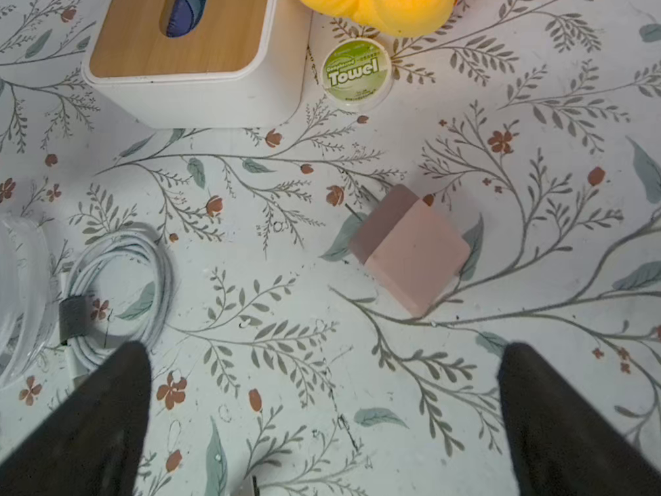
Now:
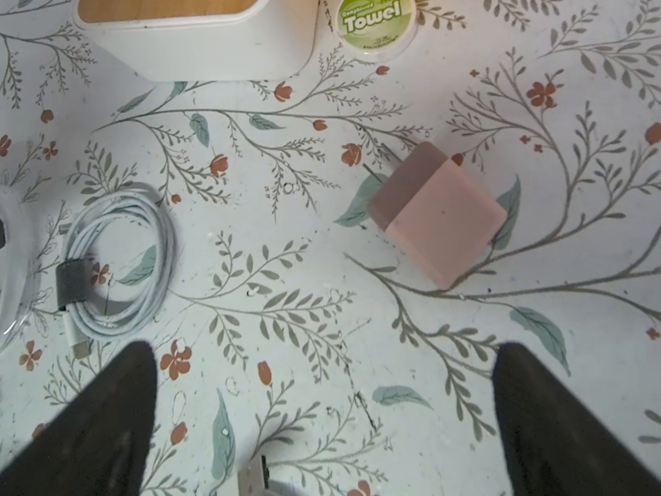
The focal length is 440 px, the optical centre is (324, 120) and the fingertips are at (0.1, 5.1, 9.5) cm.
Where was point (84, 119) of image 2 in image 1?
[87, 163]
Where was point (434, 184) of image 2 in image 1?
[407, 222]
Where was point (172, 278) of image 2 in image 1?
[169, 312]
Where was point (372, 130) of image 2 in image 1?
[354, 173]
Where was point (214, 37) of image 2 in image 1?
[212, 91]
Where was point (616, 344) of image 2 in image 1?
[567, 363]
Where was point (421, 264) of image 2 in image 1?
[398, 295]
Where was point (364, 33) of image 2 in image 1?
[346, 86]
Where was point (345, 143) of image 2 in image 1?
[330, 185]
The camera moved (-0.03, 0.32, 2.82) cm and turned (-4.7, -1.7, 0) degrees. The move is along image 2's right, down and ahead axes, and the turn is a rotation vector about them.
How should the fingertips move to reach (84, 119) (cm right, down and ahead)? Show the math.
In image 1: (87, 163)
Lens distortion: small
Corrected for the turn = (87, 163) rotated by (4.7, 1.7, 0) degrees = (105, 126)
Shift in x = 105 - 84 = 21 px
Pixels from centre = 105 - 324 = -219 px
Depth = (focal length × move right - pixels from centre × move ahead) / shift = (440 × (-0.03) - (-219) × 2.82) / 21 = (-13.2 - (-617.58)) / 21 = 604.38 / 21 = 28.8 cm
Right of the camera = (x - centre x) × depth / focal length = (84 - 324) × 28.8 / 440 = -15.7 cm
Down from the camera = (y - centre y) × depth / focal length = (119 - 120) × 28.8 / 440 = -0.1 cm
From the fingertips = (right, down, depth) - fingertips = (-15.7, -0.1, 28.8) - (0.1, 5.1, 9.5) = (-15.8, -5.2, 19.3) cm
Would the fingertips close on that exact spot? no
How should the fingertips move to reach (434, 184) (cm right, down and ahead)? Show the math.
In image 1: (407, 222)
Lens distortion: small
Corrected for the turn = (407, 222) rotated by (4.7, 1.7, 0) degrees = (419, 185)
Shift in x = 419 - 434 = -15 px
Pixels from centre = 419 - 324 = 95 px
Depth = (focal length × move right - pixels from centre × move ahead) / shift = (440 × (-0.03) - 95 × 2.82) / (-15) = (-13.2 - 267.9) / (-15) = -281.1 / (-15) = 18.7 cm
Right of the camera ≈ 4.7 cm
Down from the camera ≈ 2.5 cm
From the fingertips = (right, down, depth) - fingertips = (4.7, 2.5, 18.7) - (0.1, 5.1, 9.5) = (4.6, -2.6, 9.2) cm
Would the fingertips close on that exact spot? no
